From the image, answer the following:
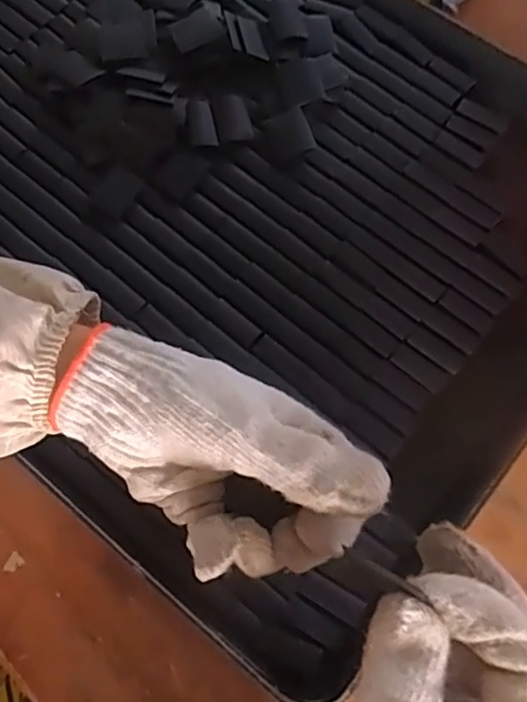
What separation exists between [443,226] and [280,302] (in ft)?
0.372

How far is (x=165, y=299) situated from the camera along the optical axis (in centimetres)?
37.0

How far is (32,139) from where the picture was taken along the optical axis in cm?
38.7

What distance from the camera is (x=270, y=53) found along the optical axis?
1.398 ft

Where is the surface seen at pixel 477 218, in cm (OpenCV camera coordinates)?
(12.3, -8.1, 42.1)

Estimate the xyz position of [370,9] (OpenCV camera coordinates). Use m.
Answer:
(0.067, -0.233, 0.458)

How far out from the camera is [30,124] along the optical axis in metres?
0.390

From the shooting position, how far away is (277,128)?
1.355 ft

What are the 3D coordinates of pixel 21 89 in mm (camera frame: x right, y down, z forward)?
(-161, -172, 393)

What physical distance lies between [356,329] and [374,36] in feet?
0.703

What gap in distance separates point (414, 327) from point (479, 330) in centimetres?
3.6

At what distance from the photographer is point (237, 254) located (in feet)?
1.259

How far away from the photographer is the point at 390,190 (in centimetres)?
41.9

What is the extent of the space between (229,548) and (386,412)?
154 millimetres

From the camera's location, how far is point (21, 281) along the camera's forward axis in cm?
30.5

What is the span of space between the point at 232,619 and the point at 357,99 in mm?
325

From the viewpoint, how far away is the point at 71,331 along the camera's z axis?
286 millimetres
